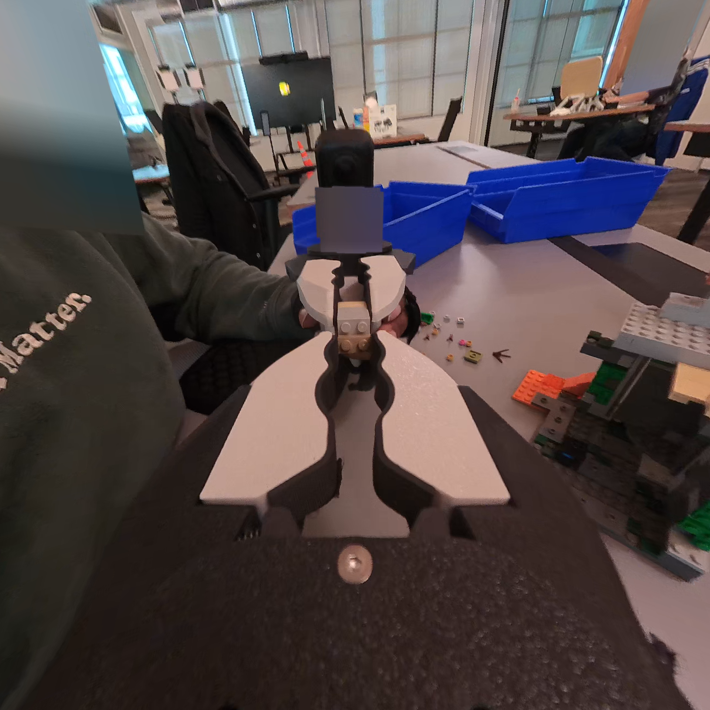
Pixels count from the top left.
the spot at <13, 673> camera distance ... 0.148 metres
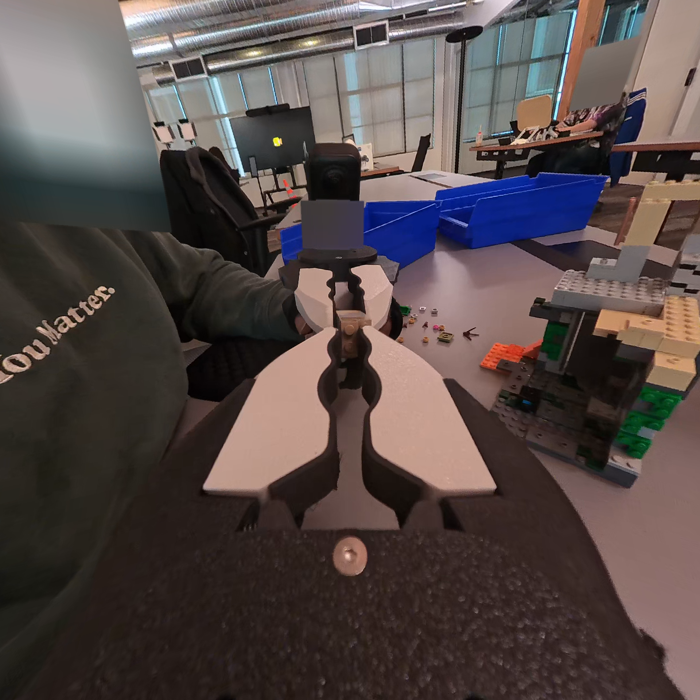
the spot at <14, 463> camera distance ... 0.165 metres
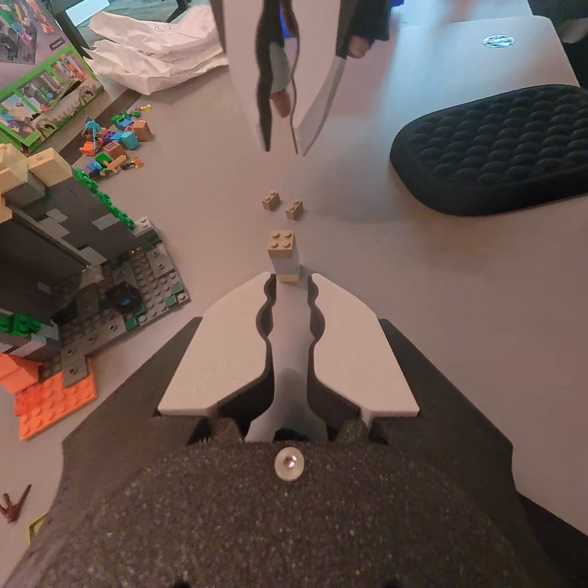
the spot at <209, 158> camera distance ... 0.286 metres
